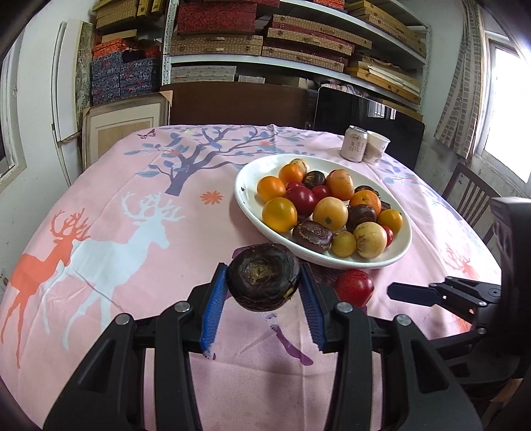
Would sliding the dark fruit near (262, 276) a little leftward in the image bring it nearer to the paper cup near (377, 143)?
no
Does a tool sliding straight from the dark fruit near (262, 276) to the paper cup move toward the image's left edge?
no
Adding atmospheric haze in post, where far objects fade toward gray, which of the dark fruit near (262, 276) or the paper cup would keep more of its original color?
the dark fruit
If the paper cup were moved to exactly where the dark fruit near (262, 276) is, would it look bigger in the photo?
yes
